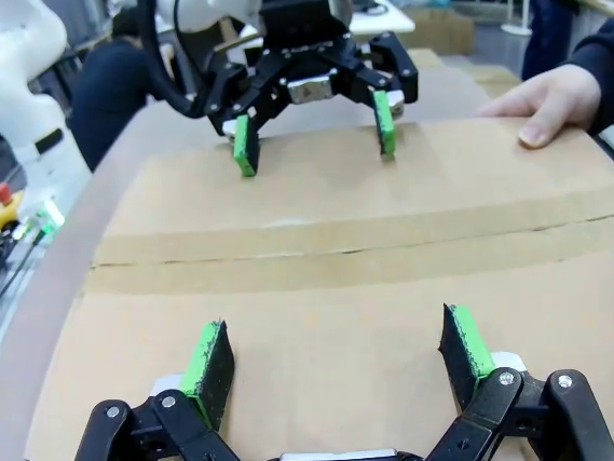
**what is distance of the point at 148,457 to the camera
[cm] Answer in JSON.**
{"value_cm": 9.2}

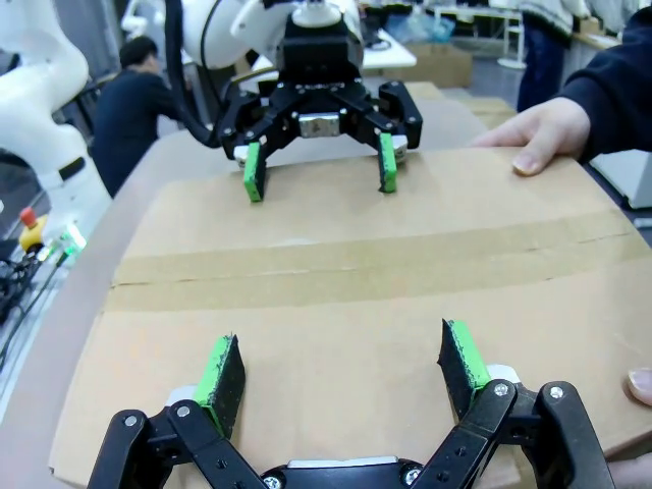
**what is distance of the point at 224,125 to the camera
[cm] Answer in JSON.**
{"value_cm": 25.6}

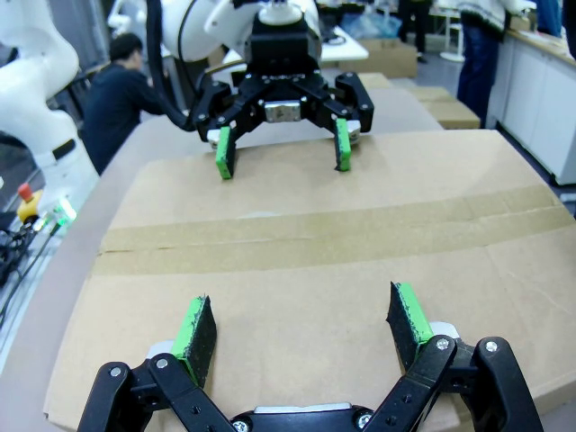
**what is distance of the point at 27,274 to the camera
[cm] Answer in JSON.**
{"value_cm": 53.5}

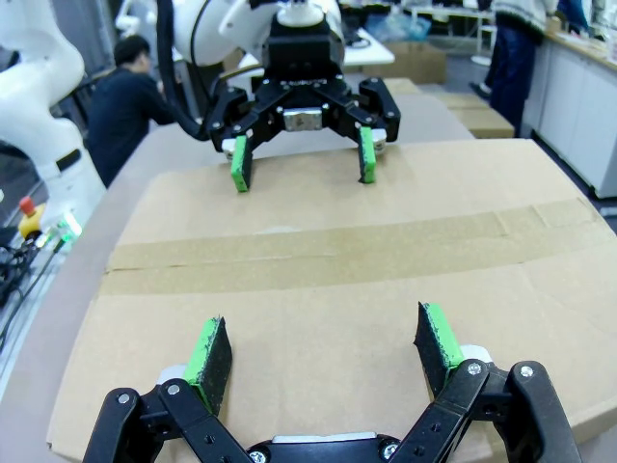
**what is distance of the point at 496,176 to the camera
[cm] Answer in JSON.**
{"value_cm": 23.4}

